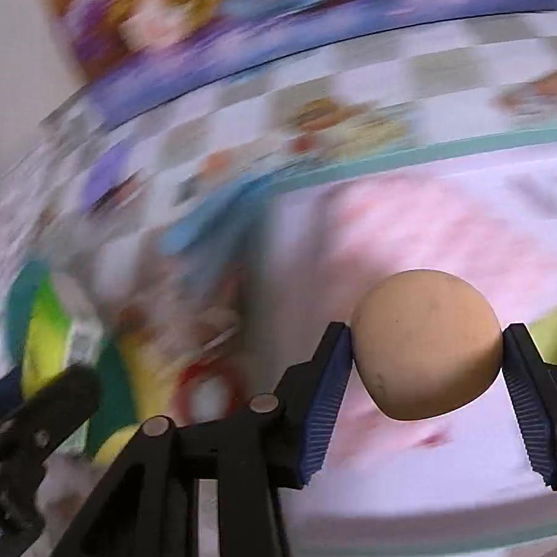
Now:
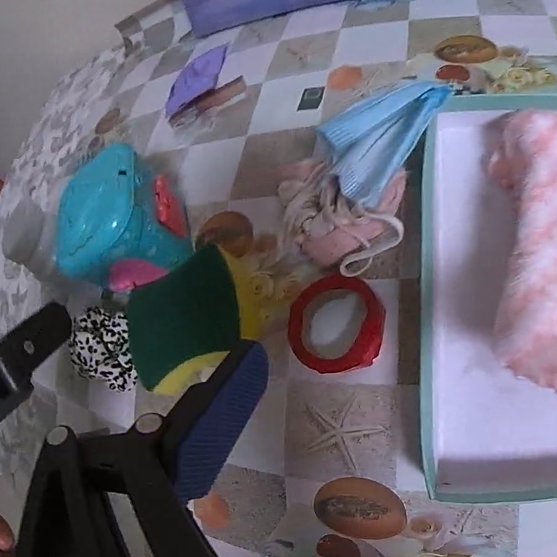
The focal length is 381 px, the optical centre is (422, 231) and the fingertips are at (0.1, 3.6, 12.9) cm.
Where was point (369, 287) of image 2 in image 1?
[226, 368]
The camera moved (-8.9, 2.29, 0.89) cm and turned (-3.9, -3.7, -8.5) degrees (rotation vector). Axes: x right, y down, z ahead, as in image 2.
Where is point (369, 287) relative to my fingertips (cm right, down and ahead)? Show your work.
Same point in image 1: (226, 368)
Lens distortion: too large to triangulate
Depth ~ 20.4 cm
Right of the camera = (x - centre x) * depth / focal length = (369 - 422) * 20.4 / 381 = -2.8 cm
Down from the camera = (y - centre y) * depth / focal length = (287 - 231) * 20.4 / 381 = 3.0 cm
From the fingertips = (right, down, depth) - fingertips = (-2.8, 3.0, 20.4) - (0.1, 3.6, 12.9) = (-2.9, -0.6, 7.5) cm
Is that point where the fingertips would close? no
